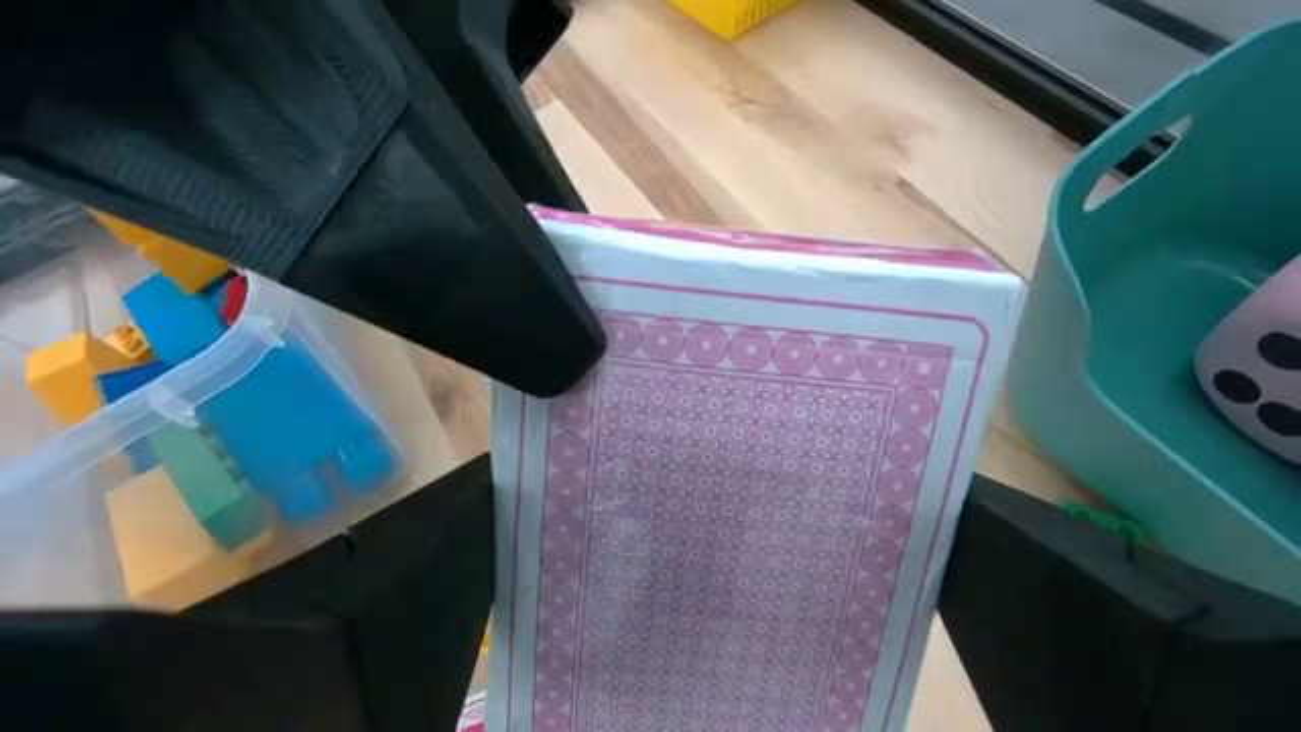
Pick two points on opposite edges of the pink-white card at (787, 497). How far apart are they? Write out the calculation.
True size ≈ 6.3 cm
Opposite edges: (495, 468), (956, 514)
Size in the image = √((956 - 495)² + (514 - 468)²) = 463 px
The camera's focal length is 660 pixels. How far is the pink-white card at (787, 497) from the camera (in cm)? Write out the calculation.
Distance = focal length · true size / size in the image = 660 · 6.3 / 463 = 9.0 cm
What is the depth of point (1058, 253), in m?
0.220
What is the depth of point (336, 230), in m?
0.076
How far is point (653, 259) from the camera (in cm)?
8.2
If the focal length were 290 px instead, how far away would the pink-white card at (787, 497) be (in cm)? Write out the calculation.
Distance = focal length · true size / size in the image = 290 · 6.3 / 463 = 3.9 cm
